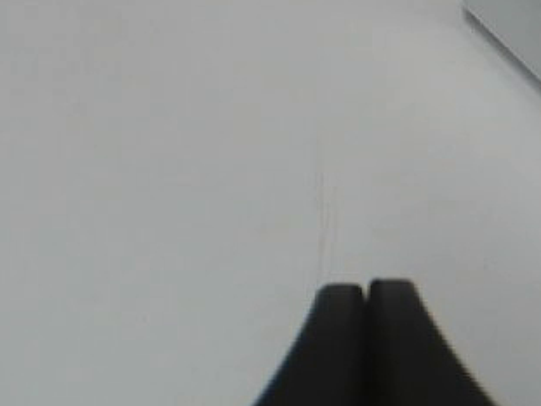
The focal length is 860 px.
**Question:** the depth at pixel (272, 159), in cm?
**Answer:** 46.9cm

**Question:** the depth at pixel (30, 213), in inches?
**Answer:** 18.5in

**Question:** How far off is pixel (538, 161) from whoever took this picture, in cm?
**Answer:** 44.2cm

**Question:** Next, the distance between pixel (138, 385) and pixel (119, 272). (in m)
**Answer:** 0.063m

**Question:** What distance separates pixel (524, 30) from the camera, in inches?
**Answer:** 18.1in

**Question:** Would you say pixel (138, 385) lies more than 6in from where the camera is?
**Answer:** yes

